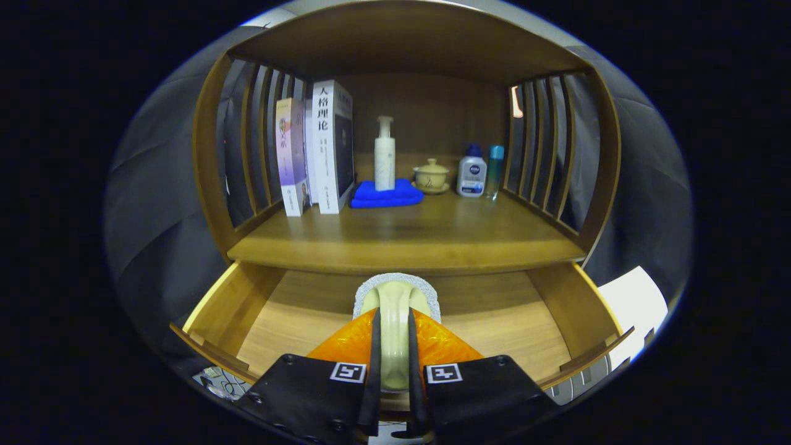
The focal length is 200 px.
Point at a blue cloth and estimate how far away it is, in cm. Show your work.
Pixel: (386, 194)
Endpoints: (354, 194), (421, 191)
Apparent size = sqrt((421 - 354)**2 + (194 - 191)**2) = 67 px
True size ~ 12.3 cm
Depth = focal length * true size / apparent size = 200 * 12.3 / 67 = 36.7 cm
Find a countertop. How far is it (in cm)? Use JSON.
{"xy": [426, 238], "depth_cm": 26.1}
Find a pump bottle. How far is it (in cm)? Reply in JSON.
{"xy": [384, 154], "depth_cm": 37.0}
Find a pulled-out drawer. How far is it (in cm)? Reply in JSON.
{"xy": [495, 327], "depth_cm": 22.9}
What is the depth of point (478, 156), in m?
0.378
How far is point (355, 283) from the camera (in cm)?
31.8
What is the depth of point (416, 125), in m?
0.422
